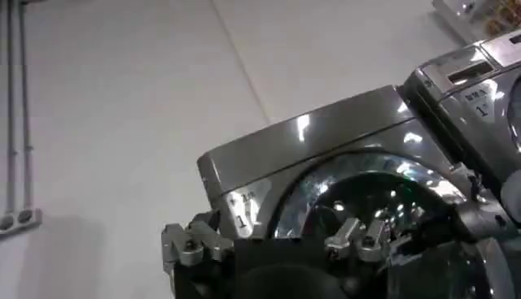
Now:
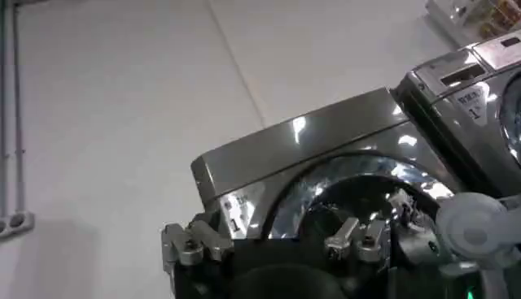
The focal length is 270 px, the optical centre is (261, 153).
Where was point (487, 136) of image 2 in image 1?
[494, 134]
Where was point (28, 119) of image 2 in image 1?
[35, 117]
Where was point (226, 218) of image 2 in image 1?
[232, 215]
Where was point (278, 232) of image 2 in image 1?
[284, 229]
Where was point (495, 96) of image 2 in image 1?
[502, 93]
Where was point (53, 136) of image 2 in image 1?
[59, 133]
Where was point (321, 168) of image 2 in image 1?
[326, 166]
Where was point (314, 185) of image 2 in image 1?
[320, 182]
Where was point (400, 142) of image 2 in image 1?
[406, 140]
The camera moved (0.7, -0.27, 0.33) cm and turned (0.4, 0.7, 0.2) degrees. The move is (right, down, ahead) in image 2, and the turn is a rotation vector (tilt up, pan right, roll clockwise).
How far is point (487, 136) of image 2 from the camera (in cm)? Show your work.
In image 1: (494, 134)
Lens distortion: small
With the camera's turn undone = (494, 134) rotated by (-0.4, -0.7, -0.2) degrees = (488, 135)
Shift in x = 488 - 487 = 1 px, too small to triangulate
Estimated depth ~ 74.2 cm
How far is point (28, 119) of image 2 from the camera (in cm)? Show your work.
In image 1: (35, 117)
Lens distortion: small
With the camera's turn undone = (35, 117) rotated by (-0.4, -0.7, -0.2) degrees = (29, 119)
Shift in x = 29 - 28 = 1 px, too small to triangulate
Estimated depth ~ 169.1 cm
